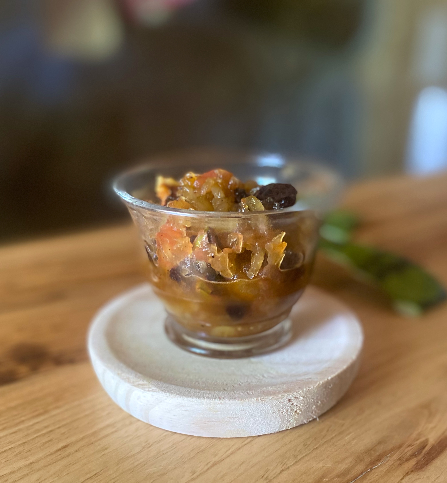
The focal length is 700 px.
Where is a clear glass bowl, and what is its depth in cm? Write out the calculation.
Pixel: (256, 277)
Edges: (216, 356), (243, 153)
Size in the image = sqrt((243 - 216)^2 + (356 - 153)^2) = 205 px
True size ≈ 7.2 cm
Distance = focal length * true size / size in the image = 700 * 7.2 / 205 = 24.6 cm
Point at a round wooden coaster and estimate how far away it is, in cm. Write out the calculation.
Pixel: (223, 380)
Edges: (94, 367), (355, 371)
Size in the image = sqrt((355 - 94)^2 + (371 - 367)^2) = 261 px
True size ≈ 9.1 cm
Distance = focal length * true size / size in the image = 700 * 9.1 / 261 = 24.4 cm
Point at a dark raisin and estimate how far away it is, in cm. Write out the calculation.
Pixel: (277, 195)
Edges: (256, 196), (295, 195)
Size in the image = sqrt((295 - 256)^2 + (196 - 195)^2) = 39 px
True size ≈ 1.3 cm
Distance = focal length * true size / size in the image = 700 * 1.3 / 39 = 23.3 cm
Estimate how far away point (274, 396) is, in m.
0.228
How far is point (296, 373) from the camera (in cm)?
24.3
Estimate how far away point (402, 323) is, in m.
0.302
